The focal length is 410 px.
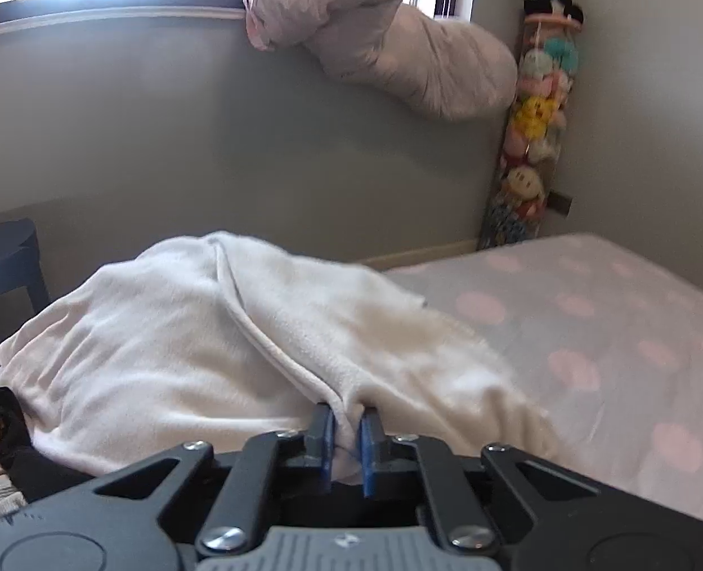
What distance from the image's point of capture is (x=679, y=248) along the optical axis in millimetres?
1325

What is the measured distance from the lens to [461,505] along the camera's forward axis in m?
0.063

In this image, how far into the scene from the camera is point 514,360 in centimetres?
42.0

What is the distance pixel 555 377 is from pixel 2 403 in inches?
19.57

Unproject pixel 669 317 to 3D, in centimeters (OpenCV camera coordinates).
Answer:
(54.1, 4.4, 57.0)

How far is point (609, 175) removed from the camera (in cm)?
153.2

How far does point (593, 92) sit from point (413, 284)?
159.7 centimetres

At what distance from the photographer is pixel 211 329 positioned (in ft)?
0.654

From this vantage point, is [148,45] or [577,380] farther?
[148,45]

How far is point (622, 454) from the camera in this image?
301 millimetres

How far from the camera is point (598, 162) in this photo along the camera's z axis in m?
1.559

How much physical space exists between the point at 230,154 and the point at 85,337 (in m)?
0.967

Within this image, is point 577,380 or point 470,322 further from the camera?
point 470,322

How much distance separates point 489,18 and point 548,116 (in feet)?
1.581

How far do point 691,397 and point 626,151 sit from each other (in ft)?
4.839

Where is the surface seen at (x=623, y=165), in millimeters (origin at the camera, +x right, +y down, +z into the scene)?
(1141, -525, 1470)

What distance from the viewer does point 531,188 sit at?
169.0 centimetres

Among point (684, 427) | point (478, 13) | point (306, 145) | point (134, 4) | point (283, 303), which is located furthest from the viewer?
point (478, 13)

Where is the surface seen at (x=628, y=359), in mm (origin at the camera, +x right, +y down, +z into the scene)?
(348, 86, 442)

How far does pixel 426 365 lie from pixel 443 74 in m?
1.330

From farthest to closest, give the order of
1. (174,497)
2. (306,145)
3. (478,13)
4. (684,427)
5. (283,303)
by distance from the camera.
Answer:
(478,13) > (306,145) > (684,427) > (283,303) > (174,497)

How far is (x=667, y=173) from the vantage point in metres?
1.310

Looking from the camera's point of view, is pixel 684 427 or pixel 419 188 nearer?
pixel 684 427
